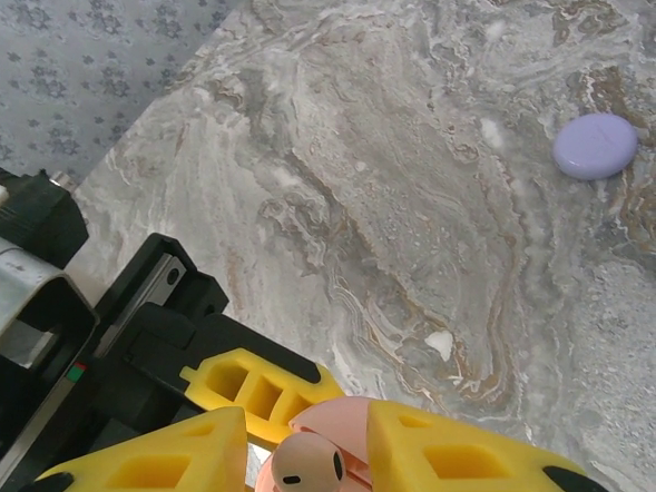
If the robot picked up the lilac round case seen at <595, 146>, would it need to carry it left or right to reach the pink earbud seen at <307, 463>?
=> left
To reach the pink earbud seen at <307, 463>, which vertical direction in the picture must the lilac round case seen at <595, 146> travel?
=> down
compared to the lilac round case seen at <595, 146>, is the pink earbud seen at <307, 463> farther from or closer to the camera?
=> closer
